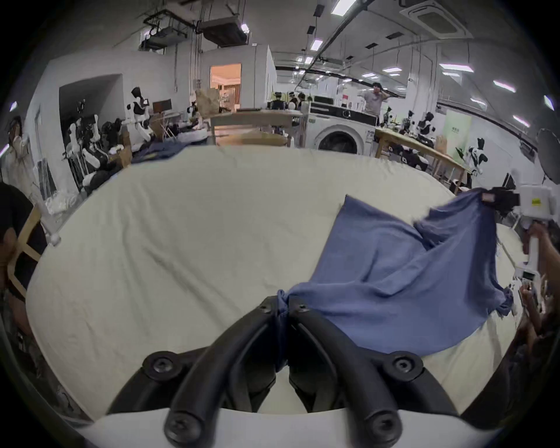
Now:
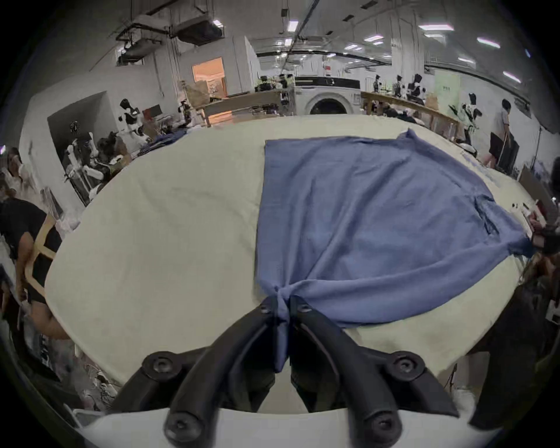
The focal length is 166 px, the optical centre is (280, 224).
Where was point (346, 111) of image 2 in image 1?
[356, 148]
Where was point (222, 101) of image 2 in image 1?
[231, 114]
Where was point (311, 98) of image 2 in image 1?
[324, 128]
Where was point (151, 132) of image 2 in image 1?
[156, 127]
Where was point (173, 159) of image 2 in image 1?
[162, 190]
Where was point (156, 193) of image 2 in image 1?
[136, 250]
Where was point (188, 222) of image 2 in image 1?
[171, 323]
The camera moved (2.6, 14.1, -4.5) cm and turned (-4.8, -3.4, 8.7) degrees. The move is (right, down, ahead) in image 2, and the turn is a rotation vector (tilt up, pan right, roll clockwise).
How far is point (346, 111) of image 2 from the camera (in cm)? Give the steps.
Match in image 1: (356, 148)
Lens distortion: too large to triangulate
Estimated depth ≈ 117.2 cm
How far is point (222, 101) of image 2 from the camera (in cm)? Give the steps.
Match in image 1: (231, 114)
Lens distortion: too large to triangulate
Estimated depth ≈ 110.9 cm
